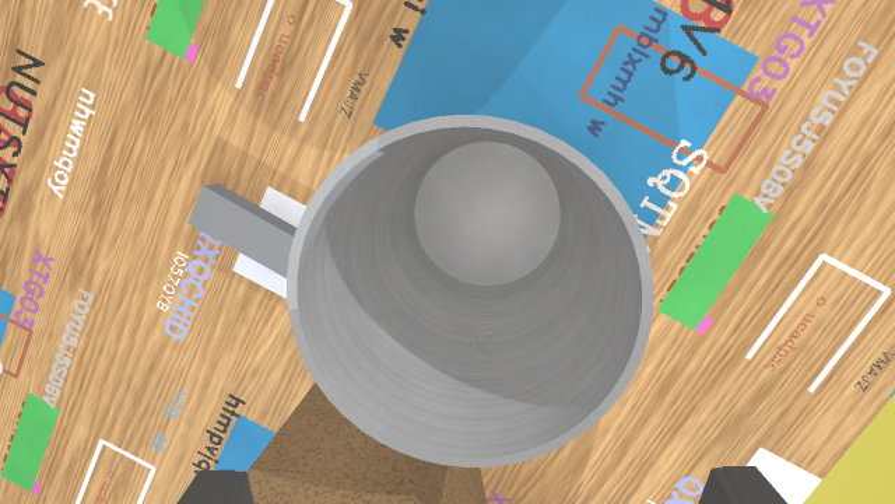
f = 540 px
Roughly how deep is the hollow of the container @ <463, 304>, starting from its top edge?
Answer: 14.1 cm
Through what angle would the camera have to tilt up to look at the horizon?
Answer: 76 degrees
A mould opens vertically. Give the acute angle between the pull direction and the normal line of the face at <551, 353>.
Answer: 89 degrees
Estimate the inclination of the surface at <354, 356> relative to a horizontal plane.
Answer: 90 degrees
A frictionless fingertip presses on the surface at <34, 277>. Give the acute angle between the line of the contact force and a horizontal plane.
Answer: 90 degrees
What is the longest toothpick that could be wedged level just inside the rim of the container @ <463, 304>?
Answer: 8.6 cm
